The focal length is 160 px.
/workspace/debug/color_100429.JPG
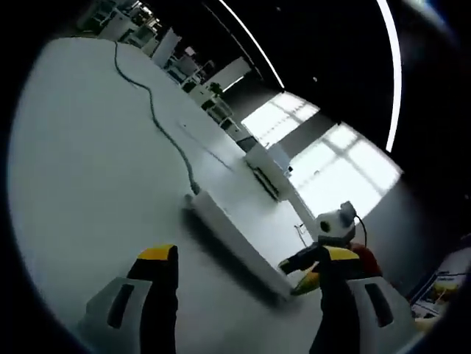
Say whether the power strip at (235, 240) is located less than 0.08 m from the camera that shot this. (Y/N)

N

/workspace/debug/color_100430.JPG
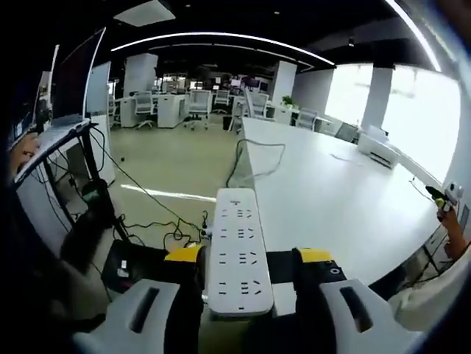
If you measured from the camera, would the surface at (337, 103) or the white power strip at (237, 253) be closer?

the white power strip at (237, 253)

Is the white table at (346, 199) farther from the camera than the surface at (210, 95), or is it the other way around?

the surface at (210, 95)

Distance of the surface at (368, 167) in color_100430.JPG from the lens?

0.717 m

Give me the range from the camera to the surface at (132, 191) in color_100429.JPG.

0.129 m

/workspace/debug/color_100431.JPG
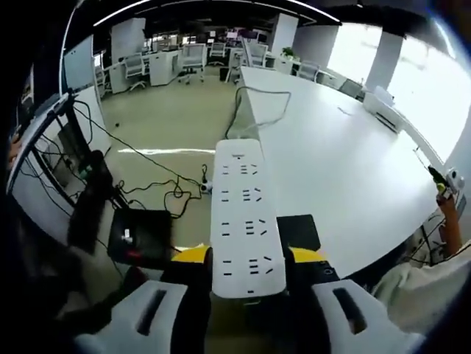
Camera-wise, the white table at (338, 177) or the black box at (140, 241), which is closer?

the white table

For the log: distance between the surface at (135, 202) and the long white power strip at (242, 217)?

1.087 m

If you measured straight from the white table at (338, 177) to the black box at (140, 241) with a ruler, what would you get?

0.975 m

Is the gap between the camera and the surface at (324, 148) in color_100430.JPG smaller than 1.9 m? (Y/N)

Y

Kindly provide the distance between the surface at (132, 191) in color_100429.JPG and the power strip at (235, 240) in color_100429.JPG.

0.131 m

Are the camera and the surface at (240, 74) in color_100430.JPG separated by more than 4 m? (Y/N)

Y

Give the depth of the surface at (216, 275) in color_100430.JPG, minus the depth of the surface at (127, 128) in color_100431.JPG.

-1.271 m

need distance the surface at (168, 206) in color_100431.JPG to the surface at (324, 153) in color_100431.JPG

0.972 m

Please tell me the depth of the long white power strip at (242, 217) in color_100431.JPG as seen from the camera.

0.165 m

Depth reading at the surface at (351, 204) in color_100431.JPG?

0.216 m

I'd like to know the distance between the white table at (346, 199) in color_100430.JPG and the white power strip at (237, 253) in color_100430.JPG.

0.341 m

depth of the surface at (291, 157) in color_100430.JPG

0.560 m

